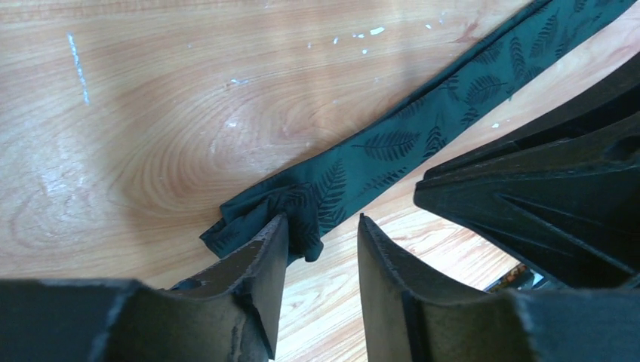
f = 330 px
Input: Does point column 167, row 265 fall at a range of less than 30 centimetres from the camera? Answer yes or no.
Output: yes
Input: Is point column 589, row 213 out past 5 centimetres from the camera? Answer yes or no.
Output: yes
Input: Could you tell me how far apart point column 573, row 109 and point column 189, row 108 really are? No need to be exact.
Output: 14 centimetres
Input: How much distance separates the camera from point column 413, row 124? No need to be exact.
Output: 18 centimetres
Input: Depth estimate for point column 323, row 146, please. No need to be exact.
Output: 17 centimetres
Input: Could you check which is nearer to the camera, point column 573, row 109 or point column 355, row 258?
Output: point column 573, row 109
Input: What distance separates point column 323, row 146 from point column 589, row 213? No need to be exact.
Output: 11 centimetres
